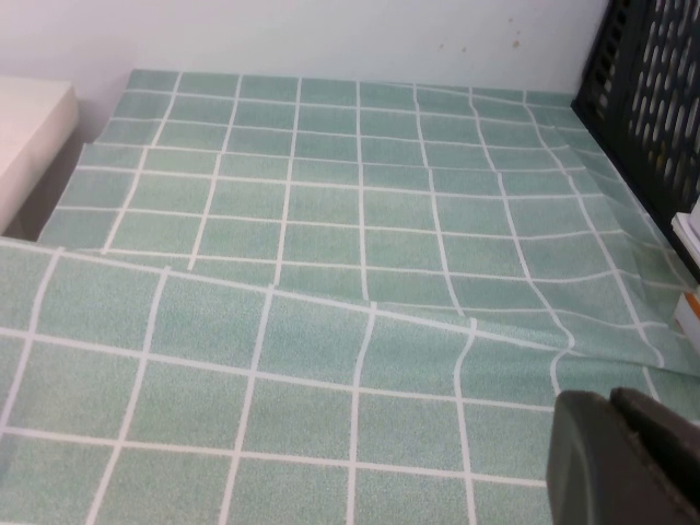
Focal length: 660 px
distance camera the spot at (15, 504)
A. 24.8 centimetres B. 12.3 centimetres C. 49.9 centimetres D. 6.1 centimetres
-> A. 24.8 centimetres
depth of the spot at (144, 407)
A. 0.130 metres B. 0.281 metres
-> B. 0.281 metres
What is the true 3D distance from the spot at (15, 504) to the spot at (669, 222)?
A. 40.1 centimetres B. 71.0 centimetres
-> A. 40.1 centimetres
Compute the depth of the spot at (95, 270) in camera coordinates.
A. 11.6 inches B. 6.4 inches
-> A. 11.6 inches
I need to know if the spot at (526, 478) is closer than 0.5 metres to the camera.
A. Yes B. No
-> A. Yes
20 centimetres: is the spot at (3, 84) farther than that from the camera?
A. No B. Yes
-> B. Yes
